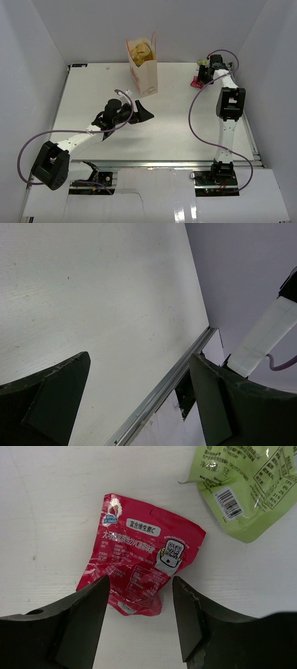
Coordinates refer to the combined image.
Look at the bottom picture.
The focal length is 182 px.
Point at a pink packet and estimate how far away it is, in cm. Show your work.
Position in the image: (139, 555)
Edges: (118, 611), (158, 507)
Size in the image = √((158 − 118)² + (611 − 507)²) = 111 px
Real size ≈ 9.5 cm
Distance from the camera = focal length × real size / size in the image = 182 × 9.5 / 111 = 15.6 cm
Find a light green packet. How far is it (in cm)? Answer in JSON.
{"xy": [241, 487], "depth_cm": 12.3}
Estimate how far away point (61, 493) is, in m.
0.160
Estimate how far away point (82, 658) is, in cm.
8.9
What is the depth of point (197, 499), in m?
0.141
